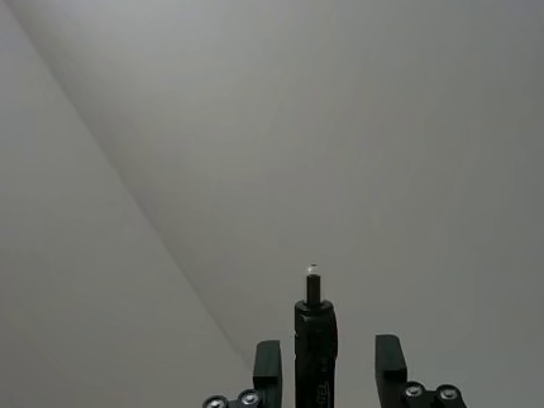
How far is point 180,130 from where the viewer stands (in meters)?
0.608

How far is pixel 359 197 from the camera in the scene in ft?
1.537

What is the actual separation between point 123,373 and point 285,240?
0.348 m

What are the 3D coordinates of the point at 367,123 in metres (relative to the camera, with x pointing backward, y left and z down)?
(-0.421, -0.082, -0.069)

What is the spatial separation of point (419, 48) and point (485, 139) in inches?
3.25

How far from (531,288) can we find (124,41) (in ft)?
1.656

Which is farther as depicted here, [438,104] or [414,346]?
[414,346]

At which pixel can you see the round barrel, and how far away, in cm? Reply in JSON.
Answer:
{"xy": [314, 360], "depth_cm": 14.7}

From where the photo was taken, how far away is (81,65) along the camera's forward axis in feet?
2.264

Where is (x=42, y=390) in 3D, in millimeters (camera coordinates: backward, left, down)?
(-677, 301, 247)

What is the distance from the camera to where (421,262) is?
0.453 metres

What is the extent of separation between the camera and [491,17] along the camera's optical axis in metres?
0.312

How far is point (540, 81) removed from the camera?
0.310 meters

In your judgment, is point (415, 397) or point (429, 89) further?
point (429, 89)

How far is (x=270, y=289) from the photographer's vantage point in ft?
2.134

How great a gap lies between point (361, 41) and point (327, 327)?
29.7 centimetres

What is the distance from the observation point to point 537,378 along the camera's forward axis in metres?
0.422

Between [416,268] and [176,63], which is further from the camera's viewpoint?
[176,63]
